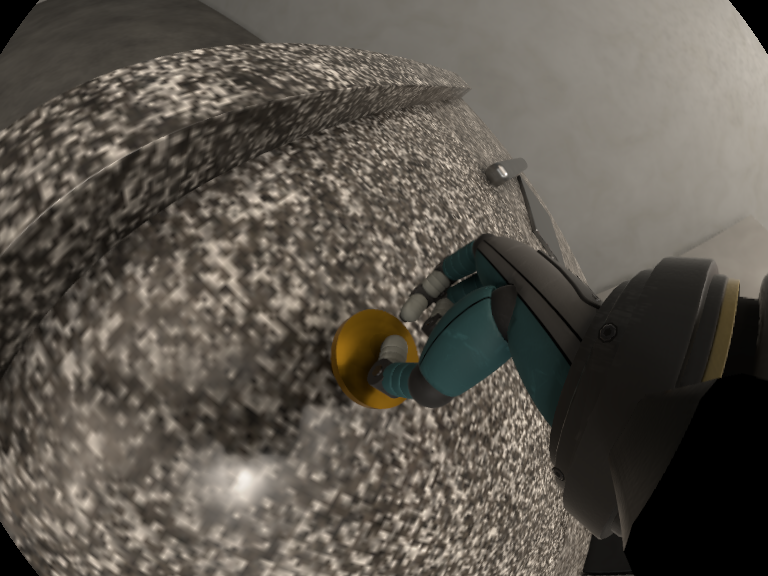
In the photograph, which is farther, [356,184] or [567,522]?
[567,522]

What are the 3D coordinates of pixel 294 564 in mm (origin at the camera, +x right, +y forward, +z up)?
(-53, 93, -163)

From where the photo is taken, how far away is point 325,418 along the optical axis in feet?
0.49

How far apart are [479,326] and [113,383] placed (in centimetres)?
16.7

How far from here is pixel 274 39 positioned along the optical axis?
63.49 inches

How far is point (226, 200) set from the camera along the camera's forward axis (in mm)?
159

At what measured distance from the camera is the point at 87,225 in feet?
0.23

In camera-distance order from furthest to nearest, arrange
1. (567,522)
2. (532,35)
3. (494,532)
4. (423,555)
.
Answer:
(532,35) > (567,522) > (494,532) > (423,555)

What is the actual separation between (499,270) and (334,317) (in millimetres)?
124

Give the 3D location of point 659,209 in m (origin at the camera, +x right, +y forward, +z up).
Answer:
(2.186, 1.282, 0.623)

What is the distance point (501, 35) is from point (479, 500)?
2213mm

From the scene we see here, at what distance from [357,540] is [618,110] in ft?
7.65

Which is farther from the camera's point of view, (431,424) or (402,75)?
(402,75)

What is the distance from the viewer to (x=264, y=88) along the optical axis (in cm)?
13.6

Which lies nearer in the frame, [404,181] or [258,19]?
[404,181]

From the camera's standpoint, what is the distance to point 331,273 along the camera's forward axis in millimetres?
193

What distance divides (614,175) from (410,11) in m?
1.91

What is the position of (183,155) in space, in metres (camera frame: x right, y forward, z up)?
(-0.110, 0.108, 0.073)

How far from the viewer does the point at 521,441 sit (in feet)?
0.88

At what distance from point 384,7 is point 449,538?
2.52m

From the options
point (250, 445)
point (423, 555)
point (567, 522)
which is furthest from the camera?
point (567, 522)

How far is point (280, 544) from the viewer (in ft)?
0.32

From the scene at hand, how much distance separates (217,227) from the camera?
0.489ft
